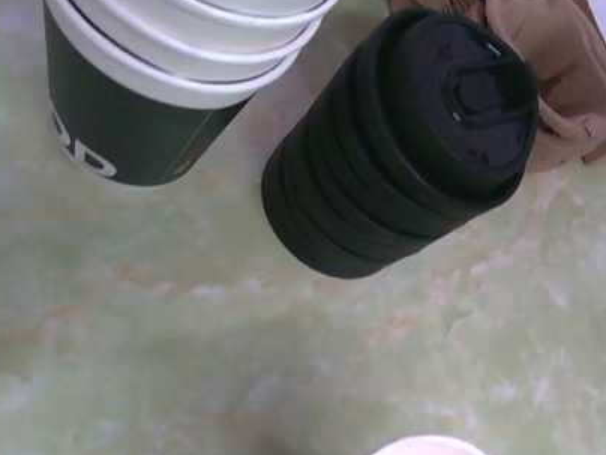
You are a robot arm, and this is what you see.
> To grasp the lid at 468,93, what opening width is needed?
7.0 centimetres
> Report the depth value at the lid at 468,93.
23.3 centimetres
